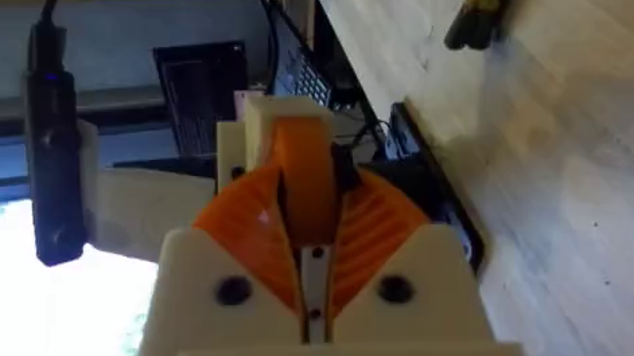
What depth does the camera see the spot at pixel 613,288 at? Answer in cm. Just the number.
27.2

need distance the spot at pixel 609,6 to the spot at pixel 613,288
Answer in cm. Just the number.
14.9

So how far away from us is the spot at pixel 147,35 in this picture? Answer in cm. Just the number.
315.9

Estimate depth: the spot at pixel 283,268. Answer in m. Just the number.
0.154

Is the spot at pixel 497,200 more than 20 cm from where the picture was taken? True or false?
true

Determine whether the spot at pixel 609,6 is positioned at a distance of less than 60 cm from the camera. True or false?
true

